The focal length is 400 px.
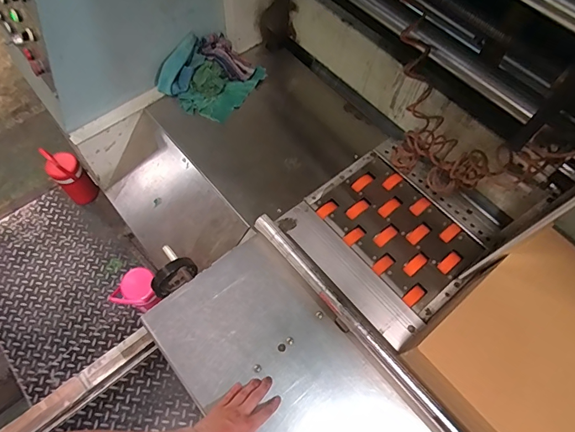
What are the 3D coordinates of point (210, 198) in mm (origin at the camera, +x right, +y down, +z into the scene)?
(-207, -47, 1068)

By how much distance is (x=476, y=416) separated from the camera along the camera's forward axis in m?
0.744

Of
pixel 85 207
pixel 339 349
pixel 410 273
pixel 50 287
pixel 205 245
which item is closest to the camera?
pixel 339 349

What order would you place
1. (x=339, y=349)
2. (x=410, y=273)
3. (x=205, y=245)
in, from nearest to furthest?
(x=339, y=349) < (x=410, y=273) < (x=205, y=245)

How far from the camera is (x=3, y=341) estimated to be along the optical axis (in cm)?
144.6

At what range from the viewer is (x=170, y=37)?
1126mm

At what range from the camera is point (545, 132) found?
2.332ft

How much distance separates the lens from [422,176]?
110.8 centimetres

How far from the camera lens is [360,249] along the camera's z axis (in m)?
1.001

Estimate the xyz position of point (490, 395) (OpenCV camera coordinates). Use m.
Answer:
(0.379, 0.334, 0.773)

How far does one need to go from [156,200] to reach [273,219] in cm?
39.6

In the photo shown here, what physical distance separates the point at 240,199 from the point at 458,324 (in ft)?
1.885

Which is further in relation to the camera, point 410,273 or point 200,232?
point 200,232

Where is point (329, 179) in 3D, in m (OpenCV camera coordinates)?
(0.111, -0.099, 1.091)

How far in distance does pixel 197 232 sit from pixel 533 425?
2.792 ft

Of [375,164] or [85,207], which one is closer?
[375,164]

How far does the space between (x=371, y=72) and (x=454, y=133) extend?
0.285m

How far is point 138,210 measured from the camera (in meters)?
1.242

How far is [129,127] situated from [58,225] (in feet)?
2.467

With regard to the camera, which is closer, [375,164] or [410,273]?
[410,273]

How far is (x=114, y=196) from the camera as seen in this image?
50.67 inches

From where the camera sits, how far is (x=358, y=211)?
3.454ft

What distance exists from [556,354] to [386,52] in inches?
30.34
